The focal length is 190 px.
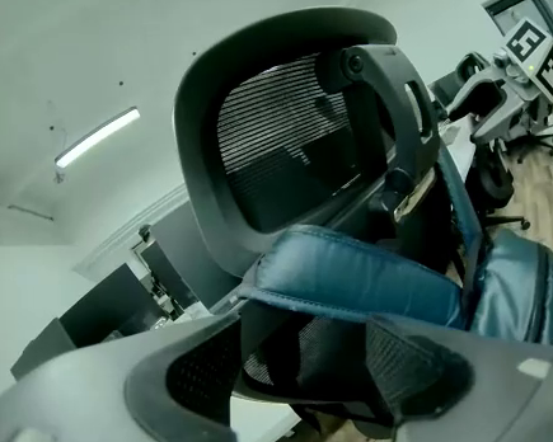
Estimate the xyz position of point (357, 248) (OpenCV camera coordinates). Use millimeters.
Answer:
(59, 20, 130)

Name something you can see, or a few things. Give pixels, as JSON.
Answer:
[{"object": "chair", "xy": [279, 118]}]

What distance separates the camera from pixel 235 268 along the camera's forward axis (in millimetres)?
172

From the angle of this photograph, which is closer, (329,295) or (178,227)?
(329,295)

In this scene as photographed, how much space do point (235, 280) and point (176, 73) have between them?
9.972 ft

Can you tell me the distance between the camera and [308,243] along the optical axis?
132mm

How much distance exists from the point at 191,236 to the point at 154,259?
47.1 centimetres

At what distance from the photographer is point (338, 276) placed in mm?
125

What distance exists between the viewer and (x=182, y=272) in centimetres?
51.6

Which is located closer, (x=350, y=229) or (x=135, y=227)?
(x=350, y=229)

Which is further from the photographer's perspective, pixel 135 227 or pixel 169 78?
pixel 135 227

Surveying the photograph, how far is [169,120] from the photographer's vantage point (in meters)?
2.855

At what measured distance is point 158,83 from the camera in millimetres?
2137

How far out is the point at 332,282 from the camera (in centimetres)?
12.4

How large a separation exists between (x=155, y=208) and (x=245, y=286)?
3.664 m

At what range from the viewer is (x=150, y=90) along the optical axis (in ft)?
7.079

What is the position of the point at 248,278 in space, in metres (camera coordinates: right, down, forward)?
(-0.022, 0.044, 0.144)

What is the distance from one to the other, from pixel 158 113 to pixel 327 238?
354.3 cm
